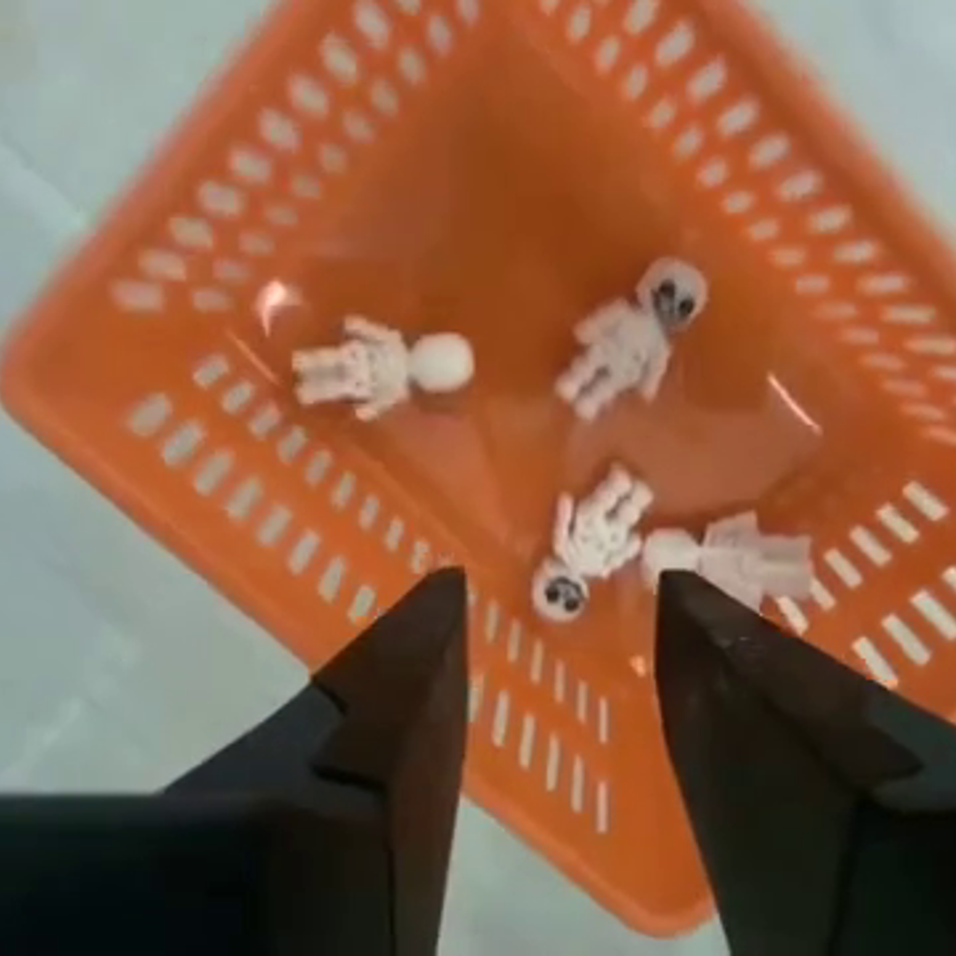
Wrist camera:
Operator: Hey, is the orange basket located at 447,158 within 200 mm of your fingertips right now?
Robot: Yep.
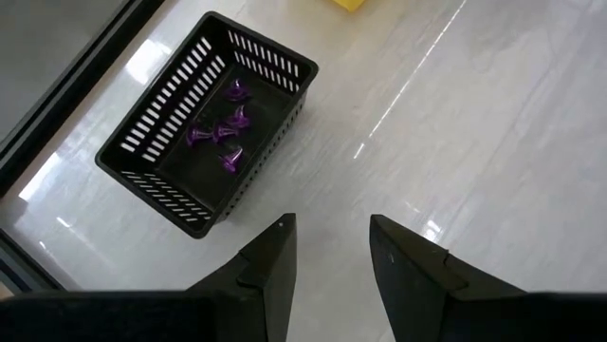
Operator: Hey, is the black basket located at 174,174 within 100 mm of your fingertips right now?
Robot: Nope.
